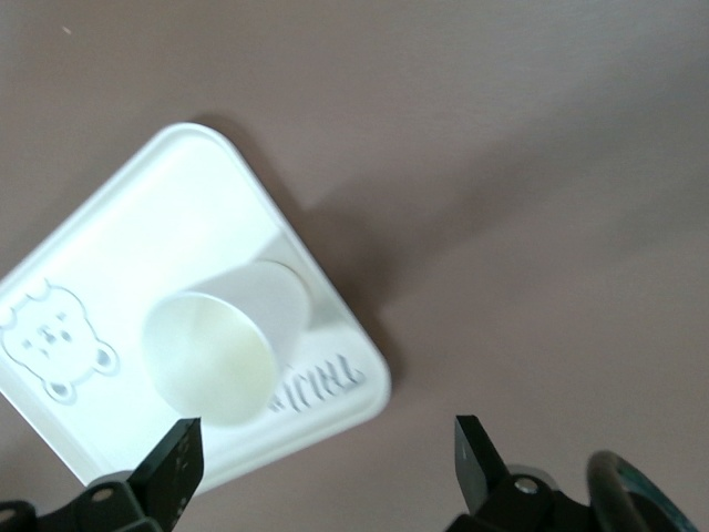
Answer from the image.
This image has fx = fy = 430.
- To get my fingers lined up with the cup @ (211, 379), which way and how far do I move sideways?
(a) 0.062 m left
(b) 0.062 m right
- a
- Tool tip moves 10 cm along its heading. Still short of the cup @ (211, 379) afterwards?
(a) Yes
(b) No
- b
